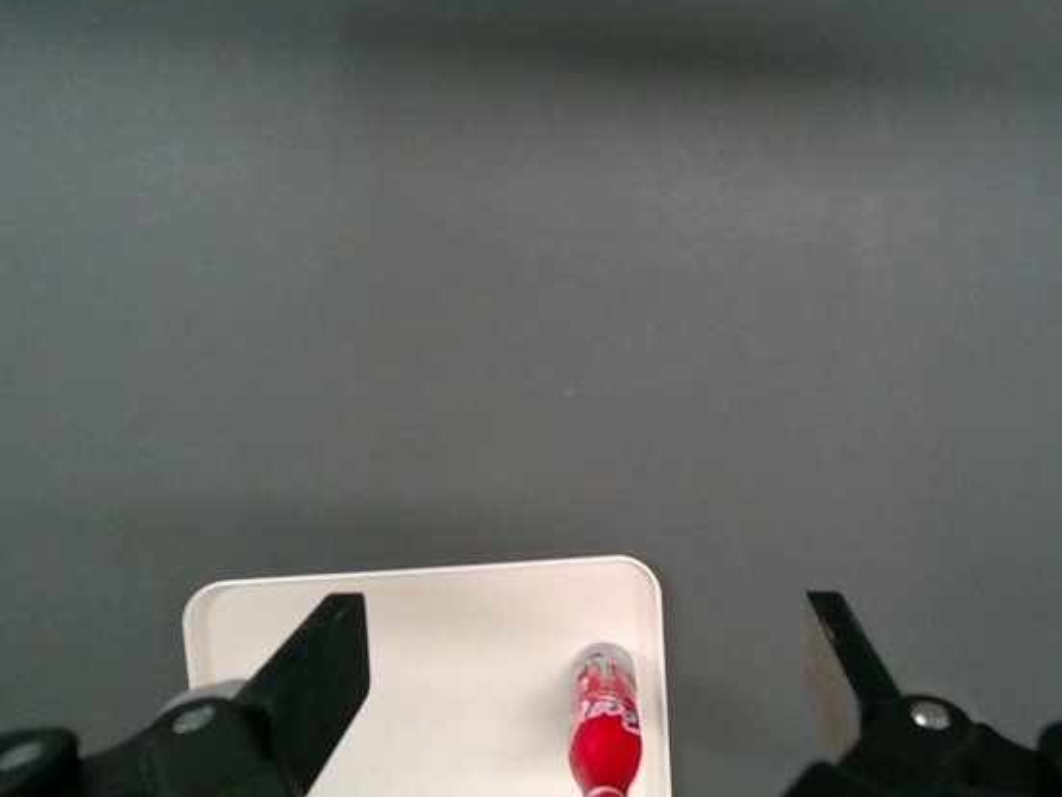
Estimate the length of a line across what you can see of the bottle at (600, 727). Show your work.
Real span ≈ 4.5 cm
Edges: (572, 727), (639, 727)
Span in the image = 639 - 572 = 67 px
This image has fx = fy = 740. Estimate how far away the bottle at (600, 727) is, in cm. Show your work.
Distance = focal length · real span / span in the image = 740 · 4.5 / 67 = 49.7 cm
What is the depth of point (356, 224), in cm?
57.0
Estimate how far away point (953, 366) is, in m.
0.605
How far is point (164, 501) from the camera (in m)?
0.576
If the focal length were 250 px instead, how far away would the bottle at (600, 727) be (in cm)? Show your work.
Distance = focal length · real span / span in the image = 250 · 4.5 / 67 = 16.8 cm
